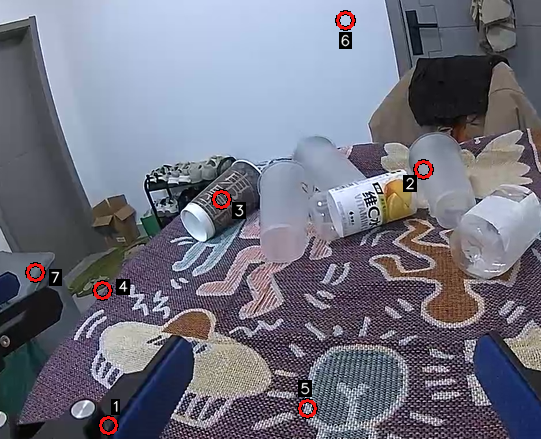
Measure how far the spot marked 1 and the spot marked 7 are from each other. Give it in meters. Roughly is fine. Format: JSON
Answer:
{"estimate_m": 1.72}
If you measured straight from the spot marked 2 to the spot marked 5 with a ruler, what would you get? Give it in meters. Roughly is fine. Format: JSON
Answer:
{"estimate_m": 0.34}
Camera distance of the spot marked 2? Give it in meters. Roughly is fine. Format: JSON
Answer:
{"estimate_m": 0.44}
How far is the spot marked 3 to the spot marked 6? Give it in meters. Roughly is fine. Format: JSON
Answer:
{"estimate_m": 1.51}
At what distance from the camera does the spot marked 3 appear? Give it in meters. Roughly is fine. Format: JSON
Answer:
{"estimate_m": 0.55}
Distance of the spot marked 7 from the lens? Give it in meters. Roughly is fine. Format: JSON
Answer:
{"estimate_m": 1.39}
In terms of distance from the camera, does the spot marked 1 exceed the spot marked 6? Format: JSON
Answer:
{"estimate": false}
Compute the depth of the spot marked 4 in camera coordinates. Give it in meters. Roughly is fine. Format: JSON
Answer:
{"estimate_m": 2.24}
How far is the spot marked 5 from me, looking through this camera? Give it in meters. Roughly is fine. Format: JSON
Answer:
{"estimate_m": 0.24}
